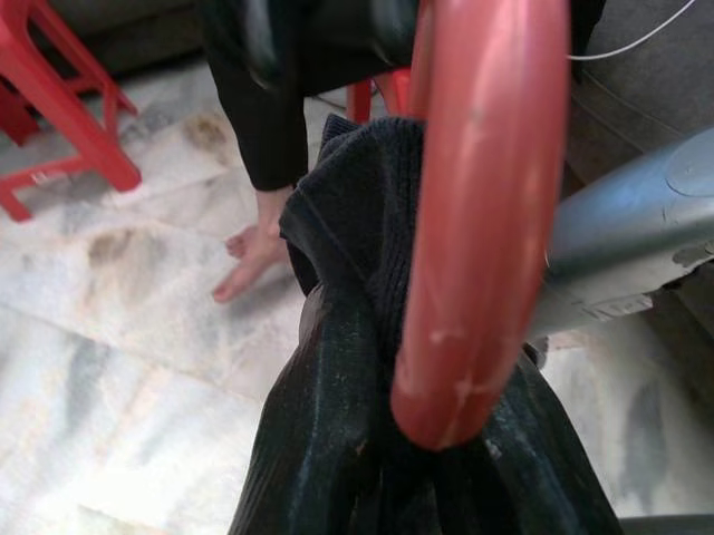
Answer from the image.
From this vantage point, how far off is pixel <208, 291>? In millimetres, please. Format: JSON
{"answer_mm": 973}
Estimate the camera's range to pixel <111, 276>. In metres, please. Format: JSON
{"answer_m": 1.011}
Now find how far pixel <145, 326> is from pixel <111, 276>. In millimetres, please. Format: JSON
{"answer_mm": 165}
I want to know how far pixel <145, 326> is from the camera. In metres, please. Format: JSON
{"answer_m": 0.943}
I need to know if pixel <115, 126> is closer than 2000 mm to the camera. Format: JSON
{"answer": true}
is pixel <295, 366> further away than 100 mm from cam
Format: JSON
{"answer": false}
